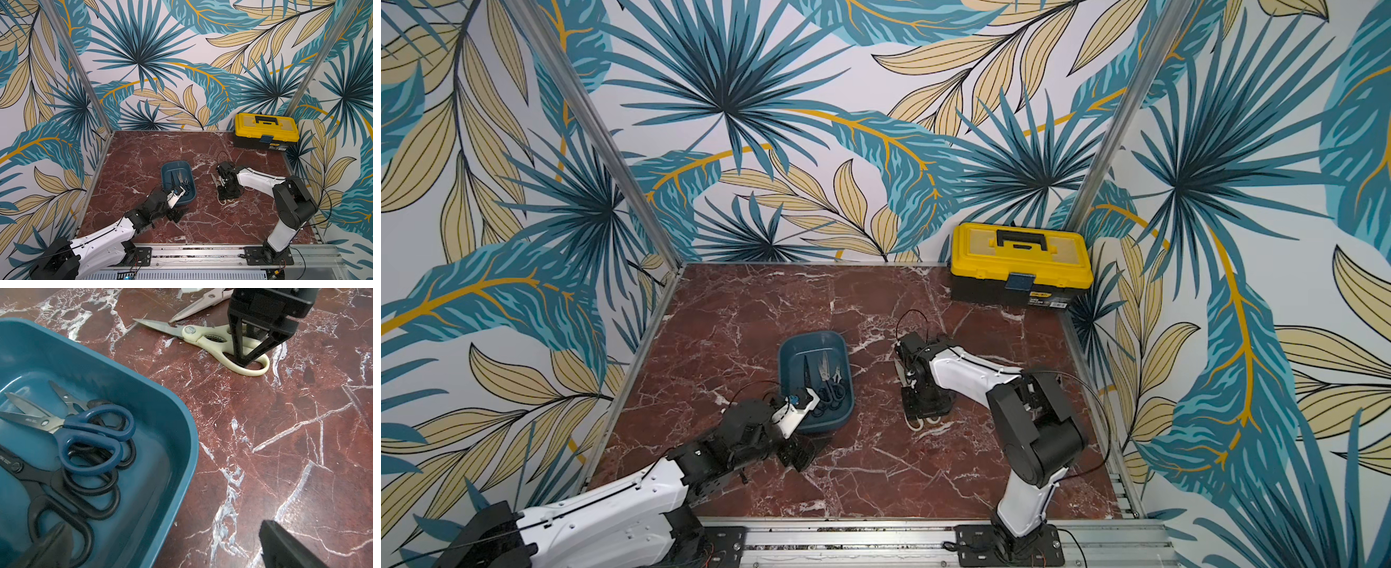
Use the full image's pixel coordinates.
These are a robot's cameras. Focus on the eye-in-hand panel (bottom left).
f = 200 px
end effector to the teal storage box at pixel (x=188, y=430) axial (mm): 61
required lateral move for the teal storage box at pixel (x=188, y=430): right
